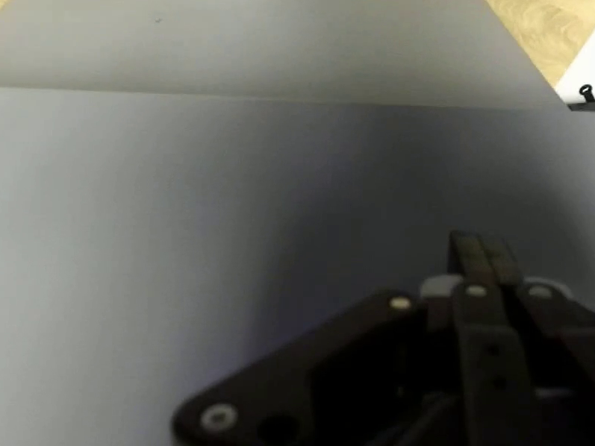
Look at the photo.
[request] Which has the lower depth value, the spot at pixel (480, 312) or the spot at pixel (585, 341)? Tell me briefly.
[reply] The spot at pixel (585, 341), by the look of it.
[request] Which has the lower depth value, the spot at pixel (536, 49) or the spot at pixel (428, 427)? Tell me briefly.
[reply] The spot at pixel (428, 427), by the look of it.
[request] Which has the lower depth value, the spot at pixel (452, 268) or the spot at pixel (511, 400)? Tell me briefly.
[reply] The spot at pixel (511, 400), by the look of it.
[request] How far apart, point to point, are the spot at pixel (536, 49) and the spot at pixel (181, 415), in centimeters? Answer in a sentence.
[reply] It comes to 64.9cm.
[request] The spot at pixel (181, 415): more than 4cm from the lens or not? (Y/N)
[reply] Y.
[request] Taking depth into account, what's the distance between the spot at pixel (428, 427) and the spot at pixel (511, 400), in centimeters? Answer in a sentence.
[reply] They're about 1.4cm apart.
